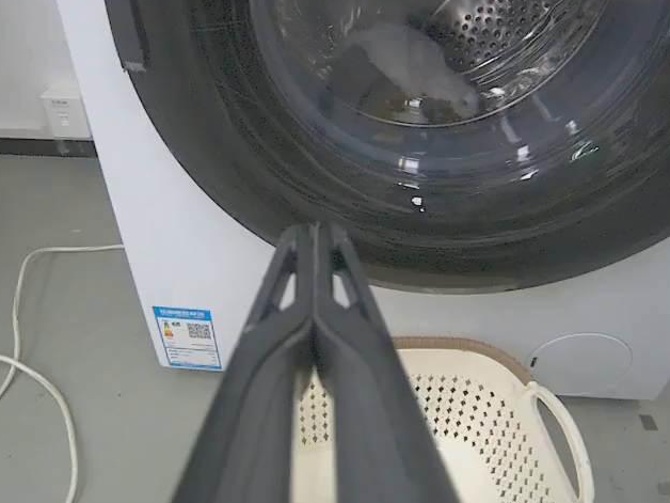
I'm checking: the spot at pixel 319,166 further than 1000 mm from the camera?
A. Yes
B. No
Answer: B
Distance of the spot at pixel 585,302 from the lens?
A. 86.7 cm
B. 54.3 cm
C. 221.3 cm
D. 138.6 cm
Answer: B
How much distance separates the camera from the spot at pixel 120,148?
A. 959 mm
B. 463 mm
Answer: B
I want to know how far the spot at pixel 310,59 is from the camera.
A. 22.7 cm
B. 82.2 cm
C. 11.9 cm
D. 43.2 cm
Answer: D
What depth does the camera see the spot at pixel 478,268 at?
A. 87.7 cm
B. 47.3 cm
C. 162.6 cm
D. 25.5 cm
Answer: B
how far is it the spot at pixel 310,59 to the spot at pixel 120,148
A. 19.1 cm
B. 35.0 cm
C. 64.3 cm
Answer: A
